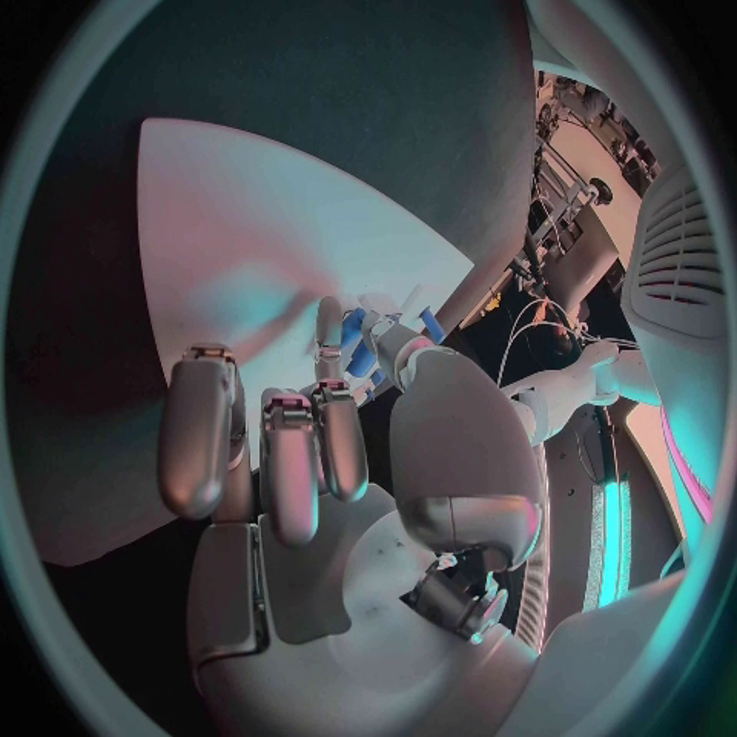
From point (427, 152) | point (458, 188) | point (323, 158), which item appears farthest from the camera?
point (458, 188)

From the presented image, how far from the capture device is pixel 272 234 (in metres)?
0.079

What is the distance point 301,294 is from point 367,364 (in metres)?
0.097

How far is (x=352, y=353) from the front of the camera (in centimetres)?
19.1

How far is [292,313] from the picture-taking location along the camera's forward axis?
0.126 m

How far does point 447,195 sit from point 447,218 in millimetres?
26

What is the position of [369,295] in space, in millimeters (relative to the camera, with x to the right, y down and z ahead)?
(5, -49, 169)

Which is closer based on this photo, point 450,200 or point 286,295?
point 286,295

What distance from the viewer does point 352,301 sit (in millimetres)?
153

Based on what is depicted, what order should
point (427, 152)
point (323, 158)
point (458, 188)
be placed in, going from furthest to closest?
point (458, 188) → point (427, 152) → point (323, 158)

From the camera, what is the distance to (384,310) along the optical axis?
170 mm

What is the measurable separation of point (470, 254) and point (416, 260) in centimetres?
15.2

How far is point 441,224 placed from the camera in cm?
16.2

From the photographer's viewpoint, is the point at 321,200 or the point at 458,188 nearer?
the point at 321,200

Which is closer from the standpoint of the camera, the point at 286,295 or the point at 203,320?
the point at 203,320

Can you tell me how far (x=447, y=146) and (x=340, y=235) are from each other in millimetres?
88

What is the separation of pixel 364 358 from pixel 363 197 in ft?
0.386

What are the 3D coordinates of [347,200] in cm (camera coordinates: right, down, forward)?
(-0.8, -6.7, 9.1)

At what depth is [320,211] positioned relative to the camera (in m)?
0.086

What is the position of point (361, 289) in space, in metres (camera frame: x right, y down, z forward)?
(-0.001, -0.049, 0.157)

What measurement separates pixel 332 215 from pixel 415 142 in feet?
0.193

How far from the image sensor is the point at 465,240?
0.722 ft

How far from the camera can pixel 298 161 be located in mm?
63
